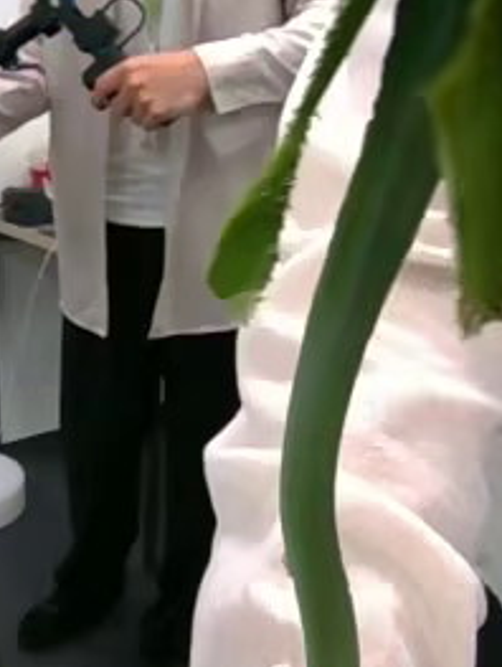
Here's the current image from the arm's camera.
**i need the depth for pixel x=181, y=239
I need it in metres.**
Somewhere near 1.509 m.

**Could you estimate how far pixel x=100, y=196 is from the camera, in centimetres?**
Maybe 148.8 cm.

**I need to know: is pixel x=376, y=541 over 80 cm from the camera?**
no

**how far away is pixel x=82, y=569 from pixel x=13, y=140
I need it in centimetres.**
Roughly 119.6 cm.

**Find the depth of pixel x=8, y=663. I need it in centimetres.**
Roughly 185.6 cm from the viewpoint.

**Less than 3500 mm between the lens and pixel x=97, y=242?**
yes

